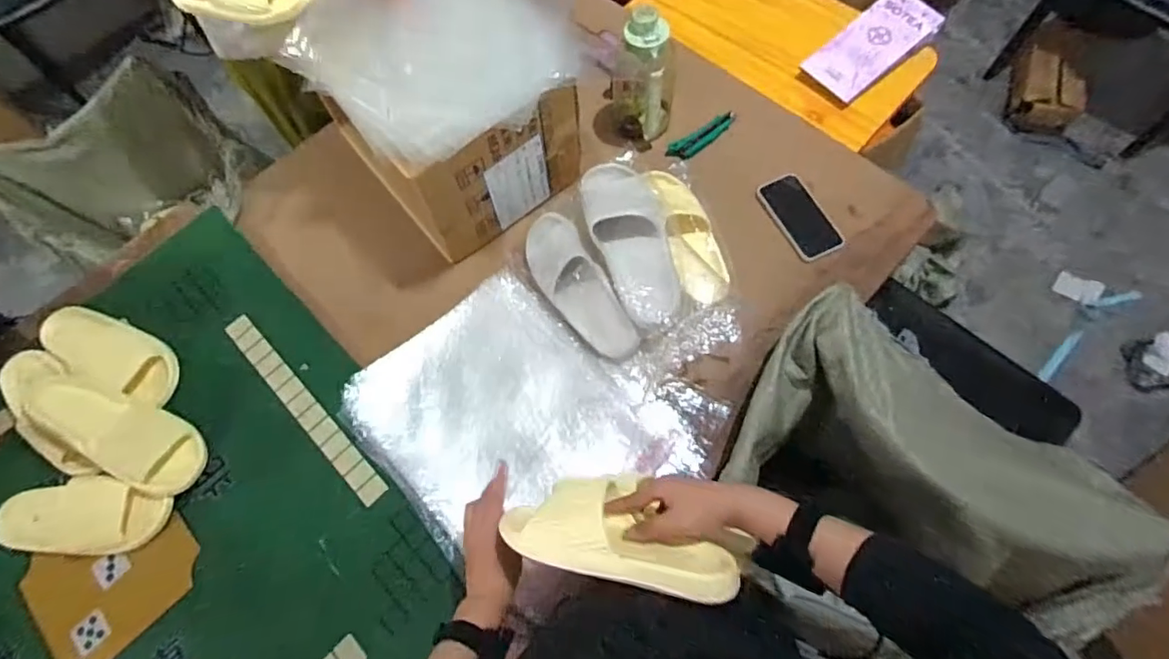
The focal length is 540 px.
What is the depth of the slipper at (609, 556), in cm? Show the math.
Edge pixels: (503, 514), (741, 573)
Real size parallel to the image plane ≈ 24.2 cm
Apparent size = √((741 - 503)² + (573 - 514)²) = 245 px
Distance from the camera = focal length · real size / apparent size = 540 · 24.2 / 245 = 53.3 cm
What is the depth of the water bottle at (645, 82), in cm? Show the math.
Edge pixels: (642, 3), (642, 143)
Real size parallel to the image plane ≈ 24.0 cm
Apparent size = 143 - 3 = 140 px
Distance from the camera = focal length · real size / apparent size = 540 · 24.0 / 140 = 92.6 cm
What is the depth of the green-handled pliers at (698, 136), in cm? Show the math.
Edge pixels: (665, 155), (734, 114)
Real size parallel to the image plane ≈ 14.8 cm
Apparent size = √((734 - 665)² + (155 - 114)²) = 80 px
Distance from the camera = focal length · real size / apparent size = 540 · 14.8 / 80 = 99.9 cm
